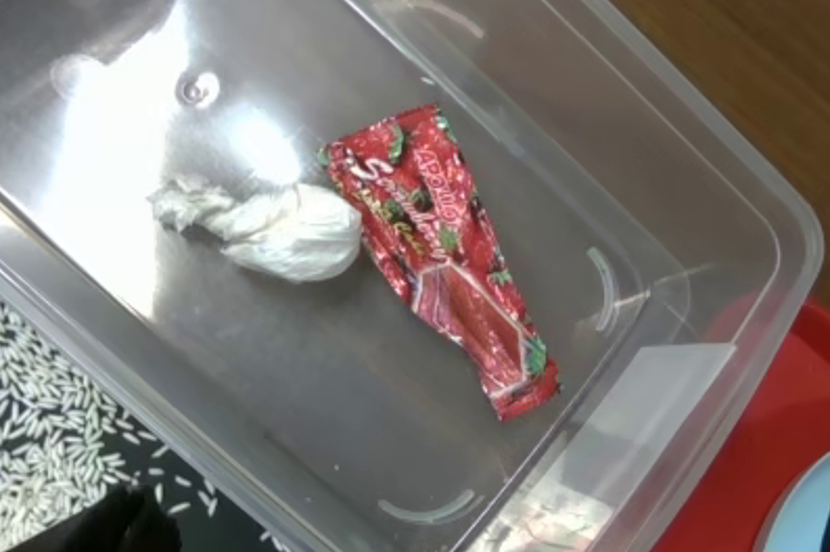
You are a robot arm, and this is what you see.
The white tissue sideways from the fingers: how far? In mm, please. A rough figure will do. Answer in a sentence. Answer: The off-center distance of the white tissue from the gripper centerline is 77 mm left.
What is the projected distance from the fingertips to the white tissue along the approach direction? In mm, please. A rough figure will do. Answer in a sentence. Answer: Projected onto the approach axis, the distance from the fingertips to the white tissue comes to 157 mm.
